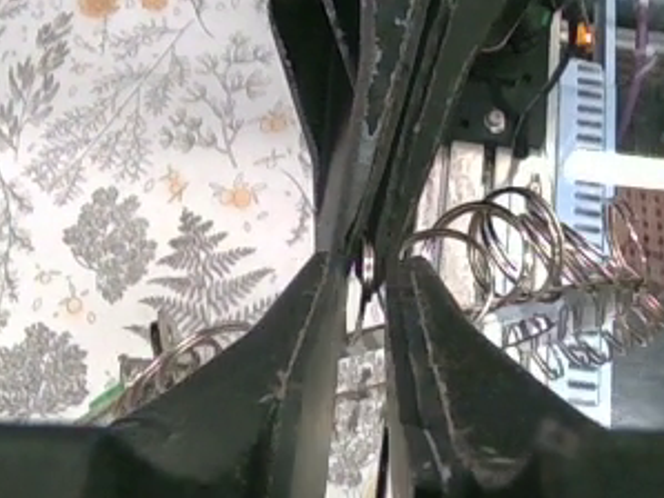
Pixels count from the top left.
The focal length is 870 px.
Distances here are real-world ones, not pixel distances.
> what is distance between the point at column 642, row 321 and the point at column 487, row 238
approximately 0.109 meters
> Relative to the camera, is the point at column 405, row 192 nearer than the point at column 642, row 321?
yes
> Distance of the point at column 116, row 250 relative to the point at column 405, row 192?
approximately 0.423 meters
> How far does the point at column 487, row 238 lie from the point of view of this shot?
approximately 0.548 meters
> Can you measure the point at column 112, row 81 to the point at column 525, row 67?
approximately 0.284 meters
